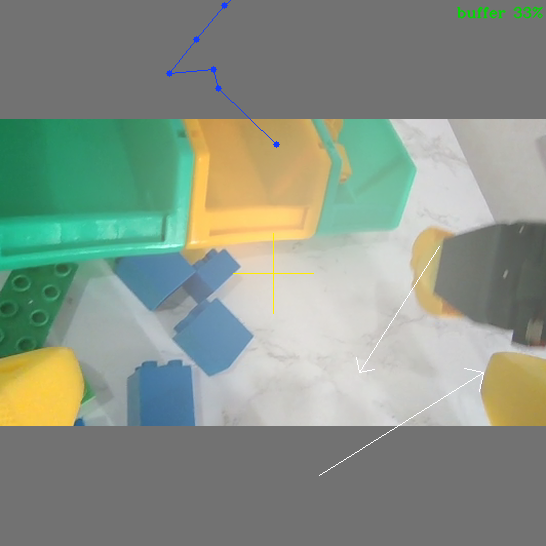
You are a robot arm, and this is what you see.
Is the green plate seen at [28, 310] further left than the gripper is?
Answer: Yep.
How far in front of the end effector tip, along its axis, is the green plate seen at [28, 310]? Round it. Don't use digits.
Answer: Eleven centimetres.
